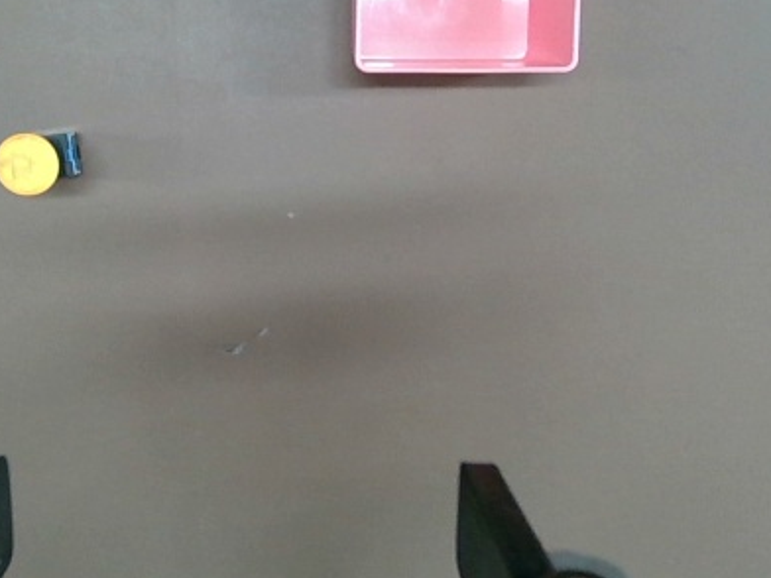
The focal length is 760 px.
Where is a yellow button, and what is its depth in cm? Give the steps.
Pixel: (26, 162)
Edges: (27, 134), (27, 195)
Size in the image = 195 - 134 = 61 px
Physical size ≈ 3.8 cm
Depth = focal length · physical size / size in the image = 760 · 3.8 / 61 = 47.3 cm
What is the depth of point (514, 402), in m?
0.599
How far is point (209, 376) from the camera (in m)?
0.580
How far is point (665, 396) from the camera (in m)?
0.607
